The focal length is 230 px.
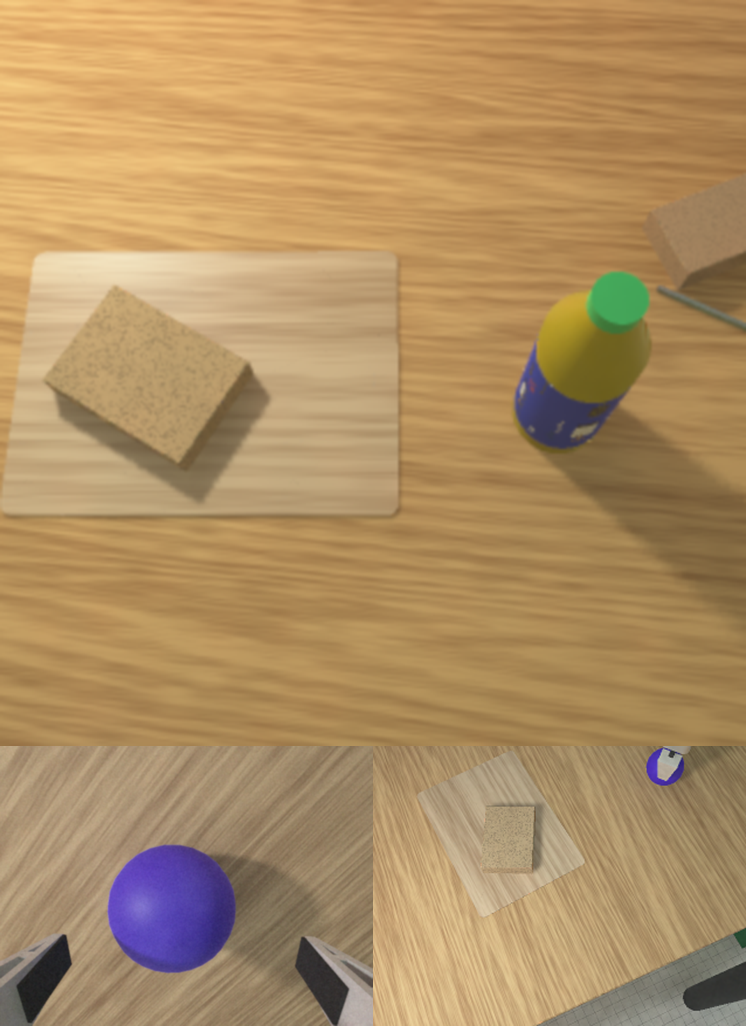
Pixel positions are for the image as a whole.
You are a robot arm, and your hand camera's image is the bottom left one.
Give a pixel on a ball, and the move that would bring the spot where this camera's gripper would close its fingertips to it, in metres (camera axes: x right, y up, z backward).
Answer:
(171, 909), offset (-0.005, 0.018, 0.006)

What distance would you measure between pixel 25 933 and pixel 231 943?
0.15 m

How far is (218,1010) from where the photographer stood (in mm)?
197

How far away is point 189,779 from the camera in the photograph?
13.6 cm

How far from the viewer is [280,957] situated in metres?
0.18

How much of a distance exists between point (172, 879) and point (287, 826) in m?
0.09

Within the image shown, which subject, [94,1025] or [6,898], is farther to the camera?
[94,1025]

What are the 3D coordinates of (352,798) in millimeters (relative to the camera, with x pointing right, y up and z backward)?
(102, 54, -144)

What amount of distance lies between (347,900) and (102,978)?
191 millimetres

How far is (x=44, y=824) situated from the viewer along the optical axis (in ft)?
0.46

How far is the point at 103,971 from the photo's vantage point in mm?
178

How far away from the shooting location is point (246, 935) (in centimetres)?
17.4

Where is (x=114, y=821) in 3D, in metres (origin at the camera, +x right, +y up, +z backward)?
(-0.044, 0.039, -0.142)

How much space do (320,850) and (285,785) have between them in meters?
0.05

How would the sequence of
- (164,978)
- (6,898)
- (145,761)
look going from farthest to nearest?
(164,978) > (6,898) > (145,761)

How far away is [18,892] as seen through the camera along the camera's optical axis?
154 mm

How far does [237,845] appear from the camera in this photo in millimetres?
150

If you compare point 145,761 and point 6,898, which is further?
point 6,898
